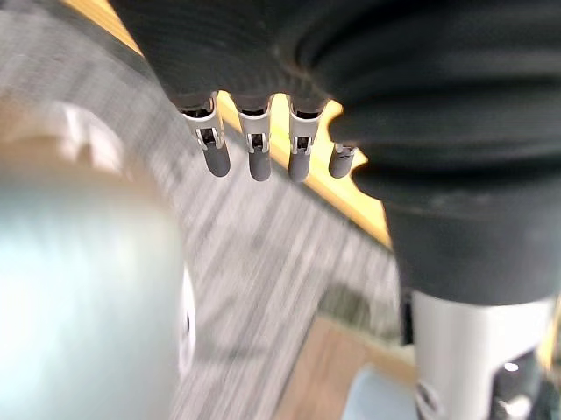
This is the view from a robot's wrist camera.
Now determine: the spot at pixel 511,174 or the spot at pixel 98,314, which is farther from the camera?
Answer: spot at pixel 98,314
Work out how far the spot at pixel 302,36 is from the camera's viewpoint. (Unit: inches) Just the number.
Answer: 2.4
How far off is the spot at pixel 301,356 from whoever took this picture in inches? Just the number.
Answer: 25.4
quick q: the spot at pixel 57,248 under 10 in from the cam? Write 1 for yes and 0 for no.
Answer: 1
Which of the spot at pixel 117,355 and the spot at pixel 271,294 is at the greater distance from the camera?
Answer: spot at pixel 271,294
